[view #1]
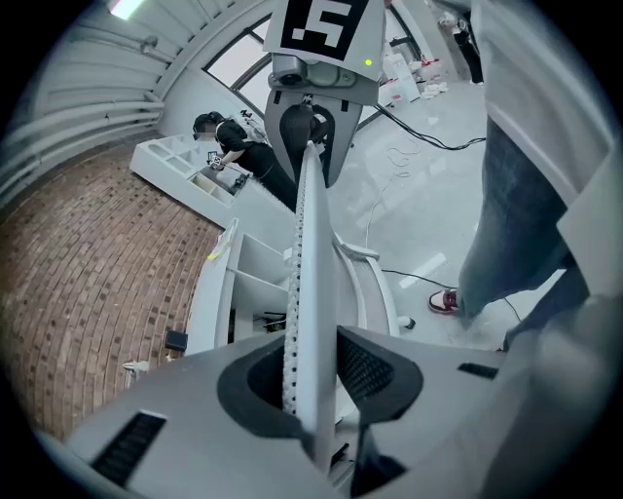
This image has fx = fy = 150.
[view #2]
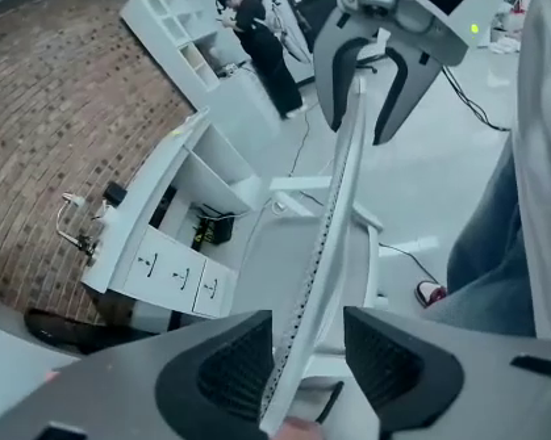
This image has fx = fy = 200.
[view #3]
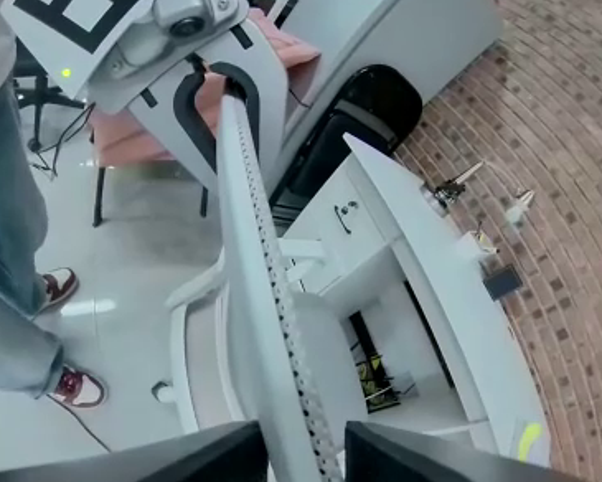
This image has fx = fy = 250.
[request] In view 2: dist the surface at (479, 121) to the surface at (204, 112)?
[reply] 1.97 m
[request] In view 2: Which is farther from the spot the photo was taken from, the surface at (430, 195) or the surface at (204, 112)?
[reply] the surface at (204, 112)
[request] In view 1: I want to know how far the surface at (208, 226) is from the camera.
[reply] 1.41 m
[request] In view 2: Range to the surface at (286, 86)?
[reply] 1.87 m
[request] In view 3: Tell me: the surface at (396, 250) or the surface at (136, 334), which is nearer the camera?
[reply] the surface at (396, 250)
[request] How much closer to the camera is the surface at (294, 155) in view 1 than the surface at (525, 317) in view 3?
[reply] 0.59 m
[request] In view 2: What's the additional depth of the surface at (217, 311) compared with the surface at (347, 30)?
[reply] 1.02 m
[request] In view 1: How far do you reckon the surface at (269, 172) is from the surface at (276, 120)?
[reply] 1.65 m
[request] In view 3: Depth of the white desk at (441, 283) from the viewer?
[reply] 0.55 m
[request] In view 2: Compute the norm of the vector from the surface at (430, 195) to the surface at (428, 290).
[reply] 0.55 m
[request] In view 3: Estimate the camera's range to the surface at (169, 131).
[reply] 0.15 m
